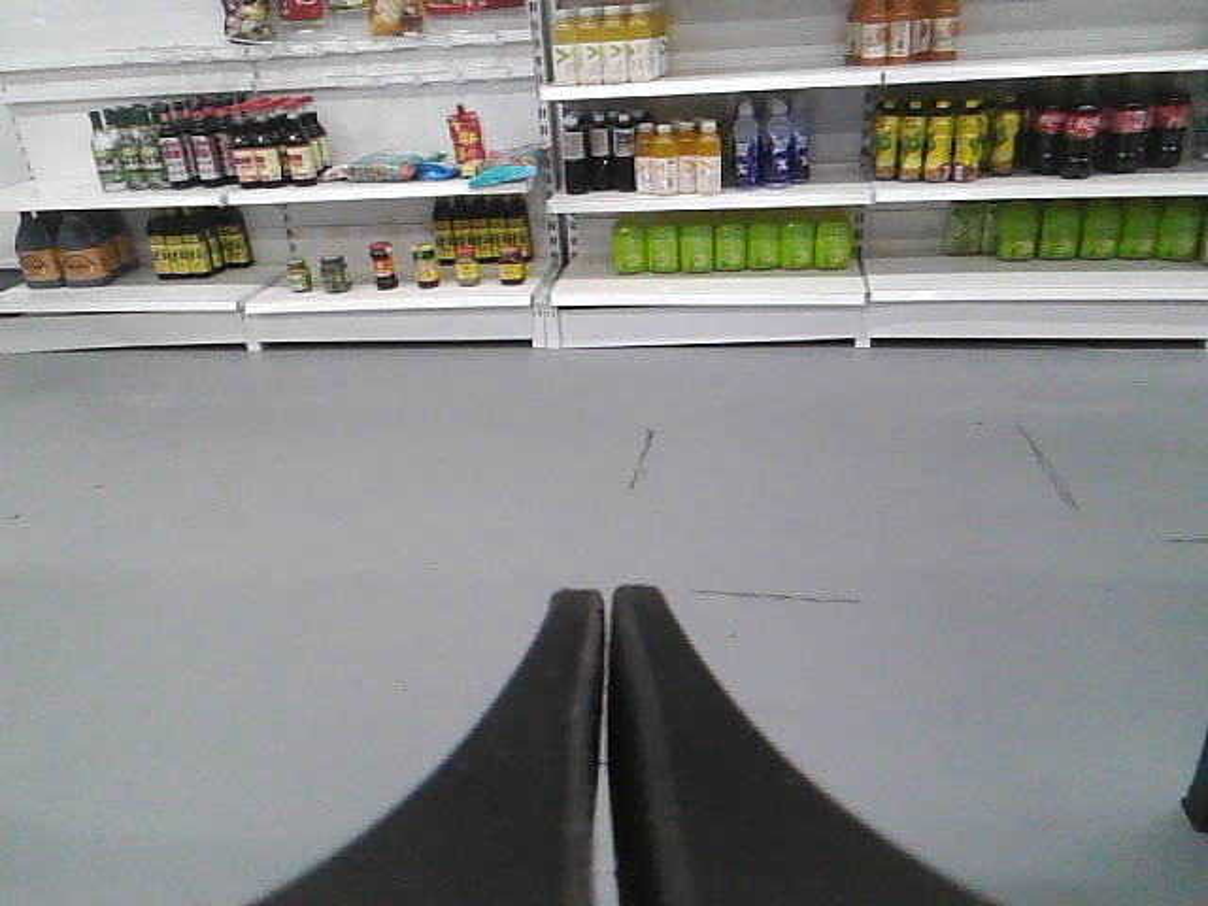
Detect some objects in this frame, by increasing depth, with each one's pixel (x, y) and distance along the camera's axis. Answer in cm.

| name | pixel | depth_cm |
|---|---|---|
| pale yellow bottle | [587, 27] | 246.3 |
| pale yellow bottle | [561, 31] | 247.4 |
| pale yellow bottle | [686, 136] | 252.5 |
| green bottle | [1180, 223] | 253.3 |
| green bottle | [1140, 219] | 256.0 |
| green bottle | [1103, 219] | 257.7 |
| white store shelf | [842, 184] | 258.8 |
| green bottle | [1061, 221] | 260.5 |
| green bottle | [1020, 225] | 263.4 |
| green bottle | [835, 234] | 268.0 |
| green bottle | [797, 229] | 268.8 |
| green bottle | [731, 233] | 271.9 |
| green bottle | [629, 233] | 276.5 |
| small glass jar | [425, 263] | 280.9 |
| small glass jar | [335, 276] | 282.8 |
| small glass jar | [299, 274] | 288.1 |
| white store shelf | [140, 291] | 302.4 |

